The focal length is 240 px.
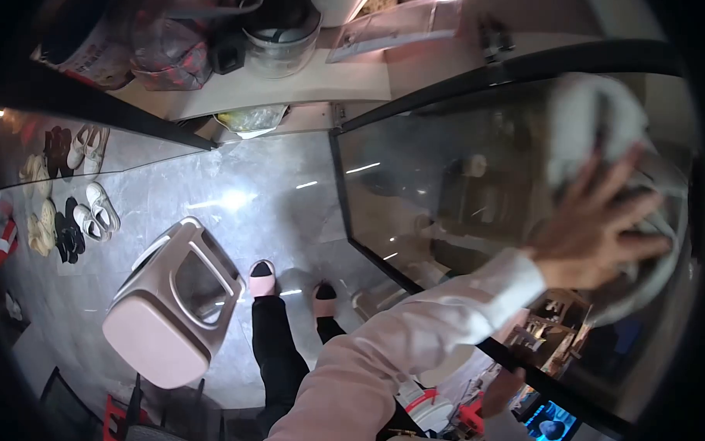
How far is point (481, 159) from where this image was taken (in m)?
0.504

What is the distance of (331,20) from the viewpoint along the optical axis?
11.98 inches

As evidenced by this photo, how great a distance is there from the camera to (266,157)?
76.8cm

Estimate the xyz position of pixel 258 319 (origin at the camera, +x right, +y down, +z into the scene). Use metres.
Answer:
(-0.332, 0.359, 0.757)

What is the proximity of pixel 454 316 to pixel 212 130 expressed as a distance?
2.722 ft

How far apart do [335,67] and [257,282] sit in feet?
2.383

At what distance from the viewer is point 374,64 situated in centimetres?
39.7

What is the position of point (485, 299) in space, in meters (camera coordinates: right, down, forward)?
(0.120, 0.073, 0.183)

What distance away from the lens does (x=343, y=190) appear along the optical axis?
0.874m

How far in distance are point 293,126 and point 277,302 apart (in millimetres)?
616

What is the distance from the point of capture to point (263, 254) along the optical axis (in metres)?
0.833

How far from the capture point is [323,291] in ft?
2.993

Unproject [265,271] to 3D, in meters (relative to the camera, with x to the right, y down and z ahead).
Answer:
(-0.320, 0.192, 0.827)

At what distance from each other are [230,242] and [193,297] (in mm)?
288

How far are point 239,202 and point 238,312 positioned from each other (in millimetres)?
444

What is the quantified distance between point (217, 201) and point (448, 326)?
79.2 cm

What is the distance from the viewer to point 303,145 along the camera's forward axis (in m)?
0.799

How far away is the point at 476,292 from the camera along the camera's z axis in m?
0.193
